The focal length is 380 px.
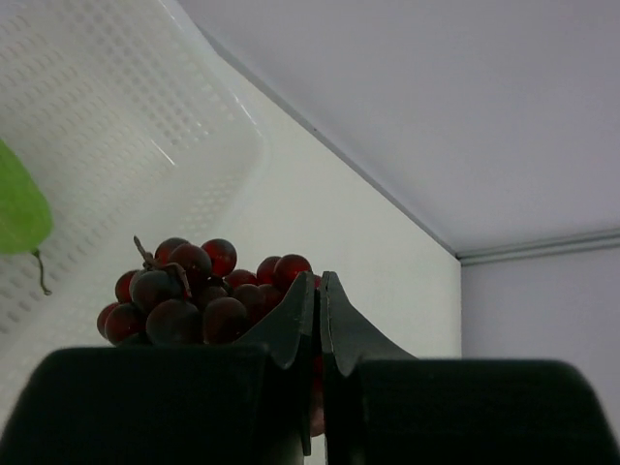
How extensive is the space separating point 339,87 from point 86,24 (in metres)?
0.303

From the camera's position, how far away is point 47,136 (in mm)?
307

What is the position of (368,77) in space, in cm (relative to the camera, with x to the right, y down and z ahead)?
(7.0, -20.4, 49.4)

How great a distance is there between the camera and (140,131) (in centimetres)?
36.6

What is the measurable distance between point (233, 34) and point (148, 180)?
8.94 inches

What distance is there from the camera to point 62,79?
323mm

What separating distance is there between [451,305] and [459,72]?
550mm

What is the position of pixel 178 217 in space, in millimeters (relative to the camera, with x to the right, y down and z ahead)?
(-119, -14, 330)

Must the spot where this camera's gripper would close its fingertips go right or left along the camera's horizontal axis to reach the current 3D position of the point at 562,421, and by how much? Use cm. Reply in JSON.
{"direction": "right", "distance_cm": 1.9}

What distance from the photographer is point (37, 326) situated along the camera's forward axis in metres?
0.278

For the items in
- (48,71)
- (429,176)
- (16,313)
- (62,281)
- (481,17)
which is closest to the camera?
(16,313)

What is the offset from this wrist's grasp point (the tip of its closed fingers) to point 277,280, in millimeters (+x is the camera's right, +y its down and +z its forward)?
(-16, 0, 7)

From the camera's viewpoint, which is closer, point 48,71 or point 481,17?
point 48,71

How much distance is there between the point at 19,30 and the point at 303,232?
0.355 metres

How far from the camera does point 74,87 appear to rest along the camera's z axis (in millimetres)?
329

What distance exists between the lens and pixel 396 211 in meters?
0.734

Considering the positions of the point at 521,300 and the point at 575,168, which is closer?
the point at 575,168

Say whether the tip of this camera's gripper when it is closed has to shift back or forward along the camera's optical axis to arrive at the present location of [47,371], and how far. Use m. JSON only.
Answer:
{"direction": "back", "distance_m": 0.115}

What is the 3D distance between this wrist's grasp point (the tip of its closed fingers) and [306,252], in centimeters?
37.3

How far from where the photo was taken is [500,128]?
0.542 m

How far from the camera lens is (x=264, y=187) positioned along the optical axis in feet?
1.598

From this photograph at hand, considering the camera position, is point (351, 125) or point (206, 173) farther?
point (351, 125)

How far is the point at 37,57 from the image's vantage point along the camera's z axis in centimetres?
31.1

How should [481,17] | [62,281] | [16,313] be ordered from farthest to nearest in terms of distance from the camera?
[481,17], [62,281], [16,313]

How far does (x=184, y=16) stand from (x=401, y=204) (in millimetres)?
555

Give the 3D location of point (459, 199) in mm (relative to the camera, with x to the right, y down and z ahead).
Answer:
(281, -66, 732)

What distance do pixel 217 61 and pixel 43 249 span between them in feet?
0.684
